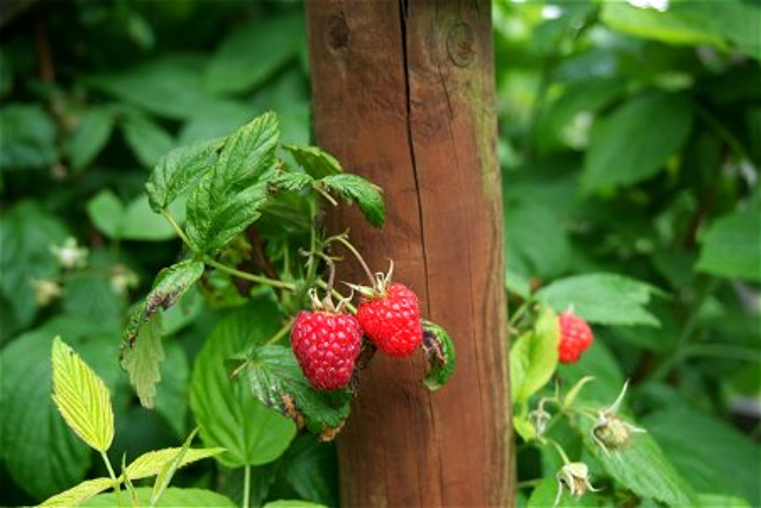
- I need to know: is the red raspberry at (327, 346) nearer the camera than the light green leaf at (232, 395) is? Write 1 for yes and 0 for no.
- 1
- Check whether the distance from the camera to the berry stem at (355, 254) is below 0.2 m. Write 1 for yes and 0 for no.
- 0
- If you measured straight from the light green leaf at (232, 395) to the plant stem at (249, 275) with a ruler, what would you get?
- 0.054 m
